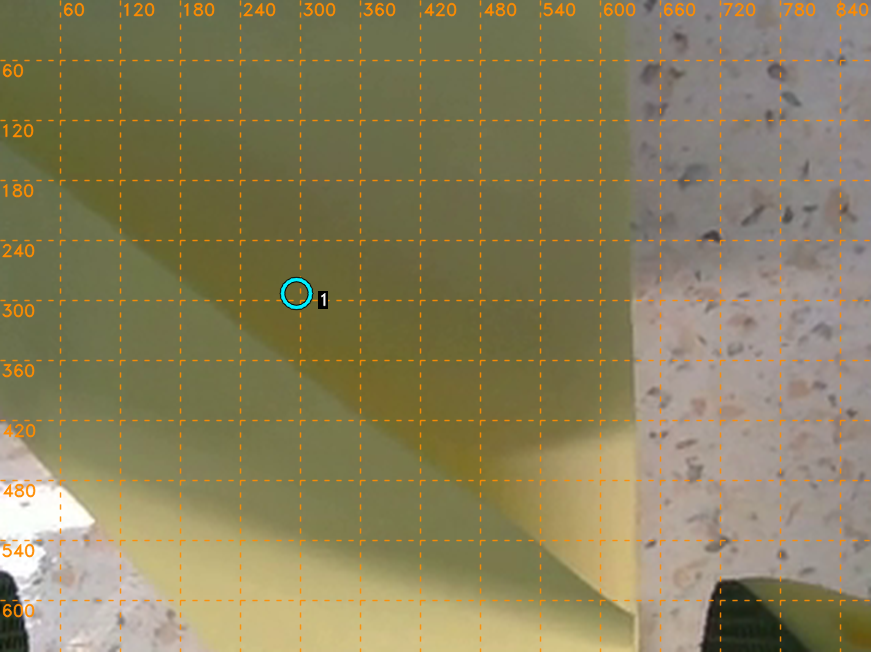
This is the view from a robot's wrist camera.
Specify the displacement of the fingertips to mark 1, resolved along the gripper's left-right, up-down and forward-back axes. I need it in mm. Shift 8 millimeters left, 16 millimeters up and 31 millimeters forward.
